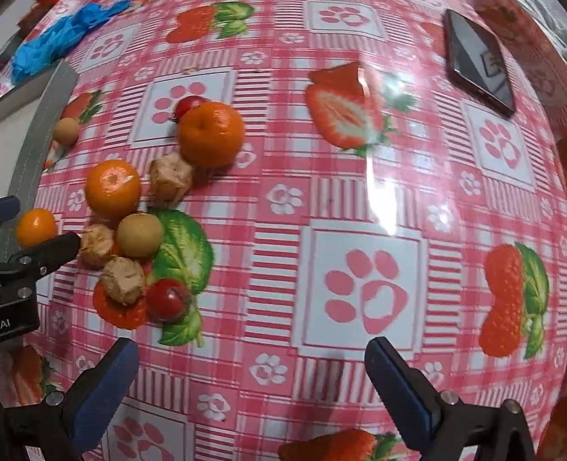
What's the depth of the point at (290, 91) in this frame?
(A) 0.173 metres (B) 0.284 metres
A
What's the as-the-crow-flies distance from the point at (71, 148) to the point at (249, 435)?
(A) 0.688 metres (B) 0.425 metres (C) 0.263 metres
C
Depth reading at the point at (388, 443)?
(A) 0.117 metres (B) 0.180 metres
A
